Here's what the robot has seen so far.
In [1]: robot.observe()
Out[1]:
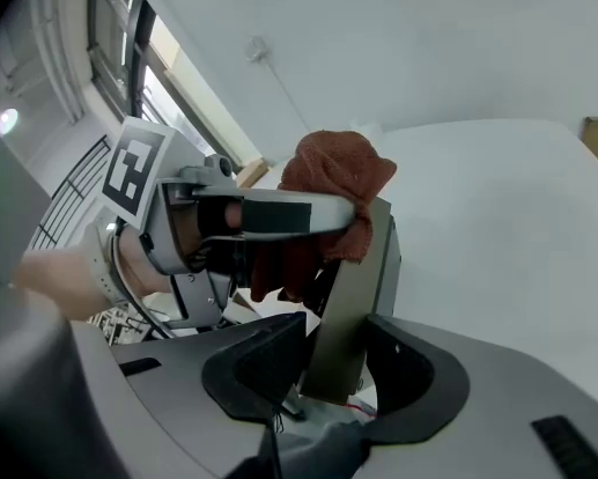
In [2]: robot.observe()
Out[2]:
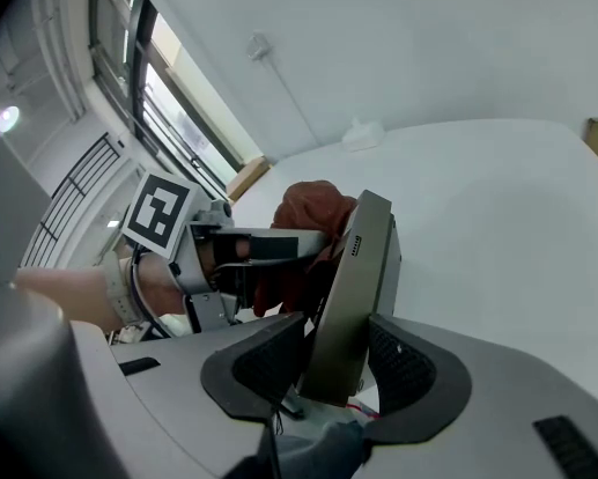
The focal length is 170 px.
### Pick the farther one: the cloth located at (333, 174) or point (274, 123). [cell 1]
Point (274, 123).

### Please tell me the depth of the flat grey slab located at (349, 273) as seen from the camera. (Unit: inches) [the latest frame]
It's 4 inches away.

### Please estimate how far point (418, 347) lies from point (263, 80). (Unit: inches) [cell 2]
I'd say 36 inches.

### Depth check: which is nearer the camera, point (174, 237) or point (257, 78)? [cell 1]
Pretty sure it's point (174, 237).

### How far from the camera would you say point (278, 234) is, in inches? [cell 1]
It's 4 inches away.

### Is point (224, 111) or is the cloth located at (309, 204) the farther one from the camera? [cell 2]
Point (224, 111) is the farther one.

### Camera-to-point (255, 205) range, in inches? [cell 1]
Roughly 4 inches from the viewpoint.

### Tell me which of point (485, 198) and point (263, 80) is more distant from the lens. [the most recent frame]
Point (263, 80), I'd say.

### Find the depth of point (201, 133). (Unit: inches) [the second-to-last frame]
58 inches.

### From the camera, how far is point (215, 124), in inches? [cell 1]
I'd say 56 inches.

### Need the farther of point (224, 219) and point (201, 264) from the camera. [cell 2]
Point (224, 219) is more distant.

